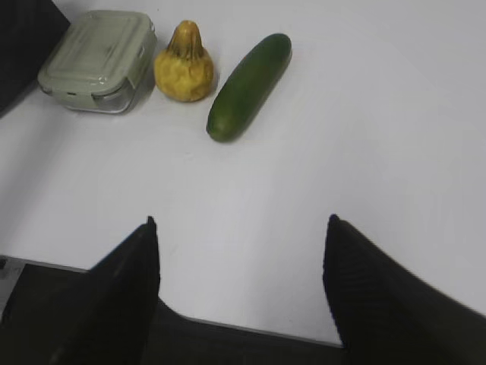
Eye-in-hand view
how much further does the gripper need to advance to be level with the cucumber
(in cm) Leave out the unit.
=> 31.0
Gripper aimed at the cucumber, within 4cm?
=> Yes.
